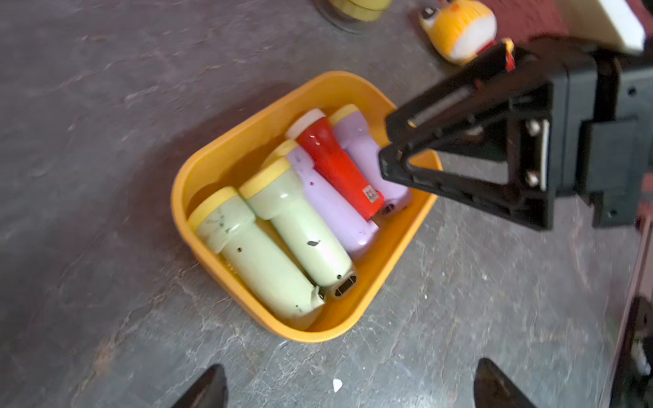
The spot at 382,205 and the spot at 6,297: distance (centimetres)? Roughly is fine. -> 29
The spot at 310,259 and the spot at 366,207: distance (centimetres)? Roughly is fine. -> 8
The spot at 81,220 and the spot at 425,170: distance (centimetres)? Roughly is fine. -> 26
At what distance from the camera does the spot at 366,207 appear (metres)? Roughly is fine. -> 0.32
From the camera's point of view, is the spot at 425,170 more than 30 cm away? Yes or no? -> no
